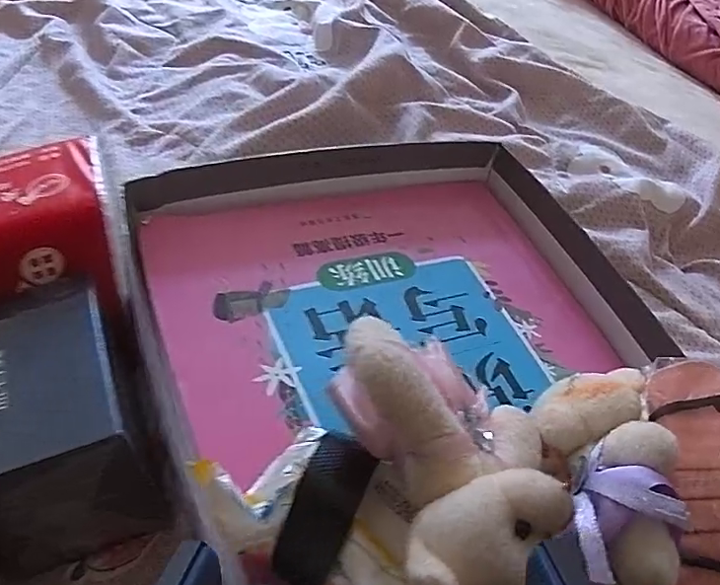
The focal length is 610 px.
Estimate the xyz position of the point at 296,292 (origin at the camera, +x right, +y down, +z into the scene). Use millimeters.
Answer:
(-30, 0, 283)

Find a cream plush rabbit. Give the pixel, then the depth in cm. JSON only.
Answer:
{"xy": [483, 504], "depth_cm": 13.5}

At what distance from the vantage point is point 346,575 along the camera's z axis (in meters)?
0.156

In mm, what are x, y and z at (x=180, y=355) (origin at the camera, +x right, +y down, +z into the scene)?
(-75, 25, 246)

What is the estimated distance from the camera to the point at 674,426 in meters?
0.182

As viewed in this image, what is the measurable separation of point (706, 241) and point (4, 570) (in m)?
0.448

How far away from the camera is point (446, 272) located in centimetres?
31.0

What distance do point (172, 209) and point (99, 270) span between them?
0.092 metres

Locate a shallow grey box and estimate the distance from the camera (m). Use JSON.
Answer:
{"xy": [513, 179], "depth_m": 0.352}

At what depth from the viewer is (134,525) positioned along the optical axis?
19.5cm

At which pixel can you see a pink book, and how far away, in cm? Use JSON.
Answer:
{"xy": [227, 317], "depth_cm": 26.5}

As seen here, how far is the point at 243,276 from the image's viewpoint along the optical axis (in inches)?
11.14

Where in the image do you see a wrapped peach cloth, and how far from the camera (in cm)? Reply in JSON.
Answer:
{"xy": [710, 484], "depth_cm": 16.7}

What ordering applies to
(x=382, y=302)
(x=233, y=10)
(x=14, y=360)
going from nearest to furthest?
(x=14, y=360) < (x=382, y=302) < (x=233, y=10)

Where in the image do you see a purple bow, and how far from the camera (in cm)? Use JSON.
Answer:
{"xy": [631, 484], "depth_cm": 15.1}

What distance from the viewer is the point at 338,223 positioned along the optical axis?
32.0 cm

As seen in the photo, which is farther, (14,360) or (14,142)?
(14,142)

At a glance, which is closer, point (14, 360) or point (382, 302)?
point (14, 360)

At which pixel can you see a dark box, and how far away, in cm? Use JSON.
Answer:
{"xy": [30, 415], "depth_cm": 16.0}

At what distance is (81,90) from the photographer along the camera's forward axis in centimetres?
40.1

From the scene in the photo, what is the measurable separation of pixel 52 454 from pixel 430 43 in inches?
19.54

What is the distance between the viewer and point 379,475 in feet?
0.569

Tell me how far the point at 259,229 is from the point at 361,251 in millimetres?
53
